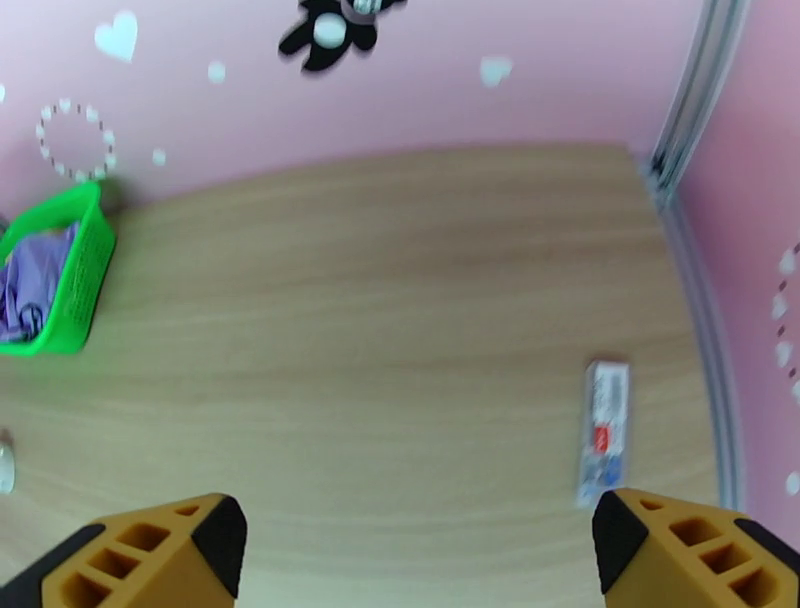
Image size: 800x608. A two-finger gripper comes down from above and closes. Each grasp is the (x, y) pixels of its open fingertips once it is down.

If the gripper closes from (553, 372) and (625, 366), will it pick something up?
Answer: No

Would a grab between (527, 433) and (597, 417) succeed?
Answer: No

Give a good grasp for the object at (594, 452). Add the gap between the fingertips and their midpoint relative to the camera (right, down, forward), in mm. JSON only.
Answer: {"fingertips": [[570, 434], [633, 434]], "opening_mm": 60, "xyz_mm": [162, 103, 324]}

